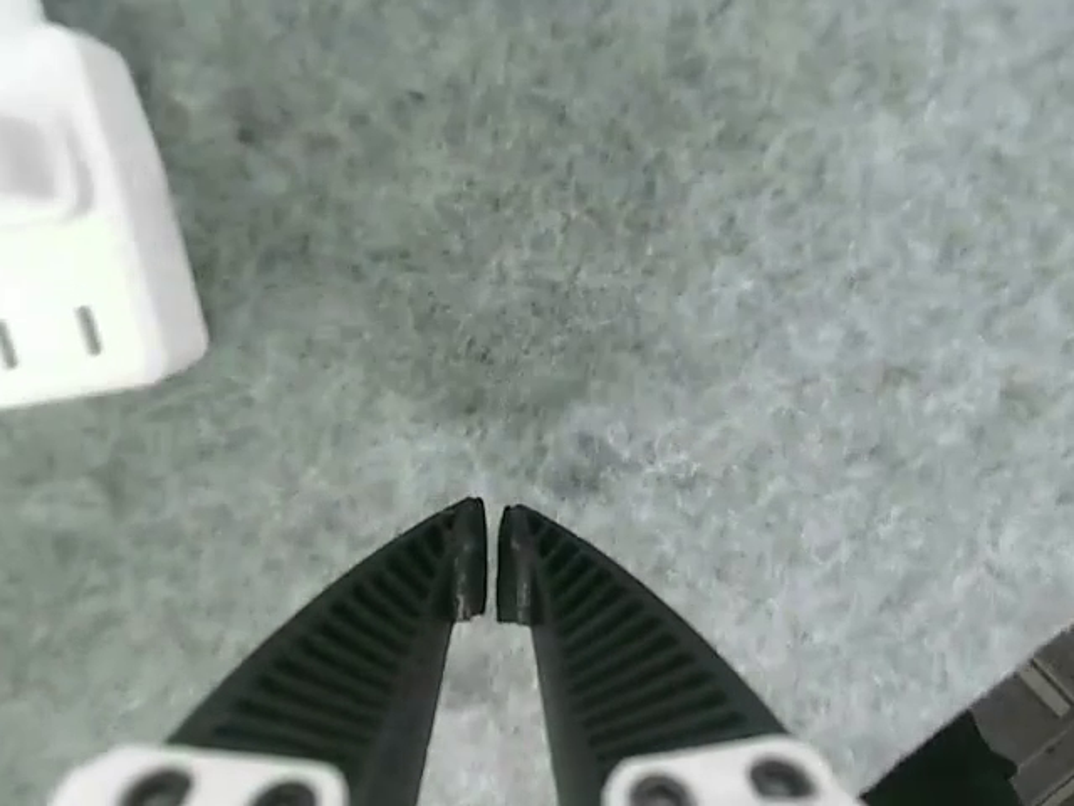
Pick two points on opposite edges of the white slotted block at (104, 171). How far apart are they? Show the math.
Real size ~ 5.6 cm
Edges: (104, 44), (104, 392)
Size in pixels = 392 - 44 = 348 px
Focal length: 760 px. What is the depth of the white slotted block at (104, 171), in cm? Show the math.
Depth = focal length * real size / size in pixels = 760 * 5.6 / 348 = 12.2 cm
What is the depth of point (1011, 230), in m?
0.154
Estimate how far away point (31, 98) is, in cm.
11.4
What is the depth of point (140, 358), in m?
0.128
